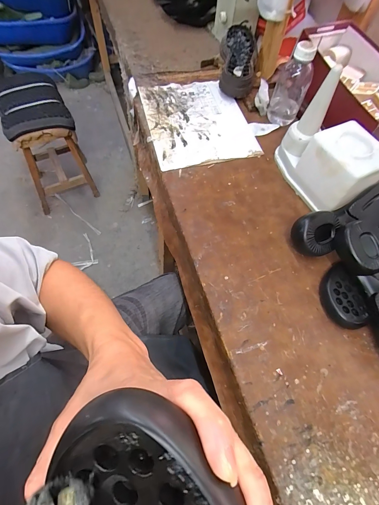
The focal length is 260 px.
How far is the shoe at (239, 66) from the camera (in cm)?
70.7
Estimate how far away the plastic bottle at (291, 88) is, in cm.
58.2
